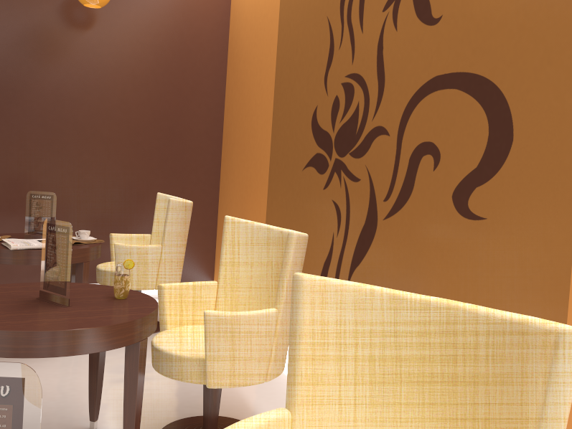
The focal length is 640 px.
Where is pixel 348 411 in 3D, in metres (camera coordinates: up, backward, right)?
(-0.51, -1.65, 0.16)

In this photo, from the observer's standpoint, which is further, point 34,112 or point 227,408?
point 34,112

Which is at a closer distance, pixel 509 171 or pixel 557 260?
pixel 557 260

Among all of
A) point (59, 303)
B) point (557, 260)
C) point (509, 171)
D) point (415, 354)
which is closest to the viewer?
point (415, 354)

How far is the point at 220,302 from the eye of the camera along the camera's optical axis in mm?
3302

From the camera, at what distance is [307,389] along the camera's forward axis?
5.37ft

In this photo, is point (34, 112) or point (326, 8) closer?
point (326, 8)

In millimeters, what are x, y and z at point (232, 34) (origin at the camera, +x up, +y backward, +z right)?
(1729, -6090, -517)

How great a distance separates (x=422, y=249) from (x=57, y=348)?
1.54 metres

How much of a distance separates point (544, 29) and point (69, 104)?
15.1ft

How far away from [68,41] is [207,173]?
5.64ft

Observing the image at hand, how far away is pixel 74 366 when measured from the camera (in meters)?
3.93

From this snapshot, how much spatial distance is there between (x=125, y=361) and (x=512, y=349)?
1584 mm

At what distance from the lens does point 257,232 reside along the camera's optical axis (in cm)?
328

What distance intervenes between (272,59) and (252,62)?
1.82ft

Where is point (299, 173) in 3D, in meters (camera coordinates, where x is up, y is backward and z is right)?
(0.28, -4.26, 0.09)

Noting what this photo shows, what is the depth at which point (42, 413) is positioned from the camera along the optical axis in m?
3.20

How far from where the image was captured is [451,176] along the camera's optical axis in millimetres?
2616

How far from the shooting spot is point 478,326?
4.96 feet

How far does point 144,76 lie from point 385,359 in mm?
4891

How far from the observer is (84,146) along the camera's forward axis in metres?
5.83

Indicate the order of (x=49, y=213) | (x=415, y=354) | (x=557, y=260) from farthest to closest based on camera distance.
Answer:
(x=49, y=213) → (x=557, y=260) → (x=415, y=354)

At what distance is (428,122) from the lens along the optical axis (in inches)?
110
